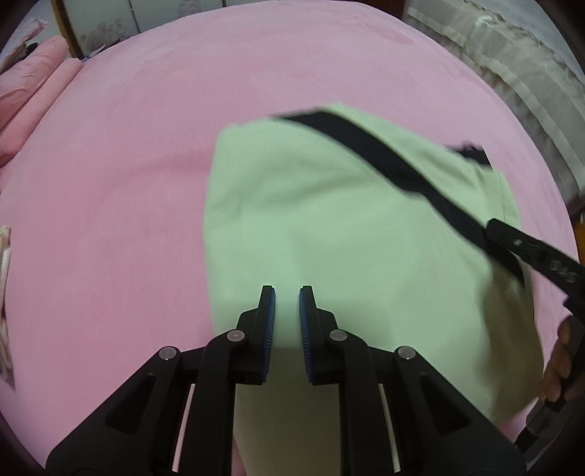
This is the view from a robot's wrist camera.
How far is the green garment near (x=329, y=227) from where the picture was taken (cm)? Leave out the unit.

14.3

